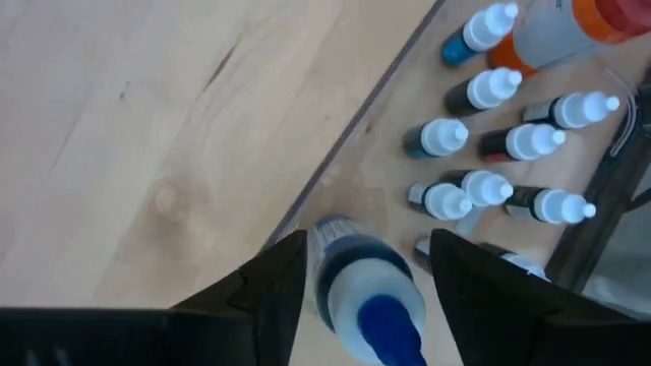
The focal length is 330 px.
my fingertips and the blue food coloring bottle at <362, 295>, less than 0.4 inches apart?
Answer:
no
